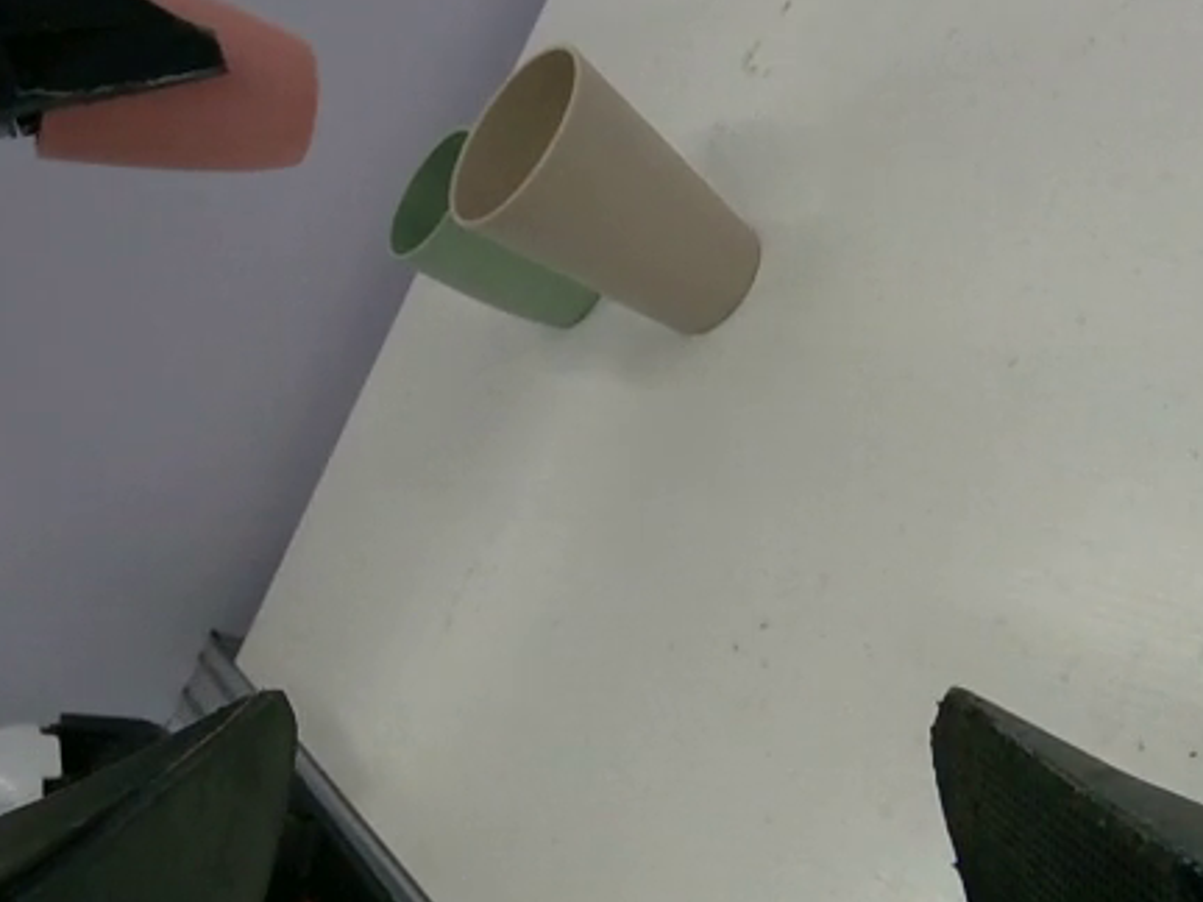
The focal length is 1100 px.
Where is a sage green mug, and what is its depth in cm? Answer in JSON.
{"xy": [433, 243], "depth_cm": 55.4}
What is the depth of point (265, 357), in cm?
82.2
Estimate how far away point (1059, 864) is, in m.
0.10
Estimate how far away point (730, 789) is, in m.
0.41
